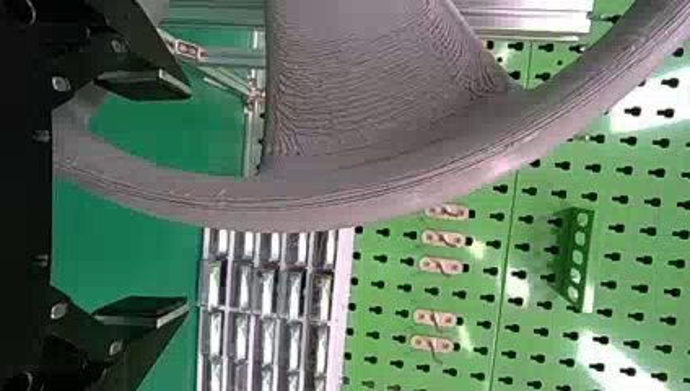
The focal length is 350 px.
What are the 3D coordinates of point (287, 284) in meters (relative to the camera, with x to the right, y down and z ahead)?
(-0.087, 0.125, 0.512)

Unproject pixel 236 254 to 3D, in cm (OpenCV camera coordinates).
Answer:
(-16.6, 8.5, 52.9)

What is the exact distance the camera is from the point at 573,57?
590 mm

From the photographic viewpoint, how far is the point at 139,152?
1.311 ft

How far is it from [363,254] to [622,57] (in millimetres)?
581

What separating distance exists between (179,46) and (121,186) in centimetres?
37.1

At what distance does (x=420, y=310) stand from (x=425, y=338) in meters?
0.052

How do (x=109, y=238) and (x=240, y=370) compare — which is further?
(x=240, y=370)

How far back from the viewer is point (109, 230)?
0.369m

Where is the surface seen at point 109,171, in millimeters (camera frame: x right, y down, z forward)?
(-74, -8, 108)

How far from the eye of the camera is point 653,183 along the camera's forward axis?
581 millimetres

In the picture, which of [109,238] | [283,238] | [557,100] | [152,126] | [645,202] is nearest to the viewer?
[557,100]

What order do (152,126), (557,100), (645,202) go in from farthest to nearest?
1. (645,202)
2. (152,126)
3. (557,100)

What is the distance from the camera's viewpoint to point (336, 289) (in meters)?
0.502

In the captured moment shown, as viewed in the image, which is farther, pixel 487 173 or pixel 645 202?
pixel 645 202

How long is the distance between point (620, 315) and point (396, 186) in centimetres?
70.3

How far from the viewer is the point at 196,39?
1.592 ft

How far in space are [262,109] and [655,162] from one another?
68.9 centimetres

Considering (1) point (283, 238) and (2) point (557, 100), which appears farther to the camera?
(1) point (283, 238)

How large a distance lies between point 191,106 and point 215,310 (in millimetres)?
304

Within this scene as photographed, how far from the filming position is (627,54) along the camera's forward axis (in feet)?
0.300

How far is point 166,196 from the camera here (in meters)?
0.106

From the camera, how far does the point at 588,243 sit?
54.4 centimetres
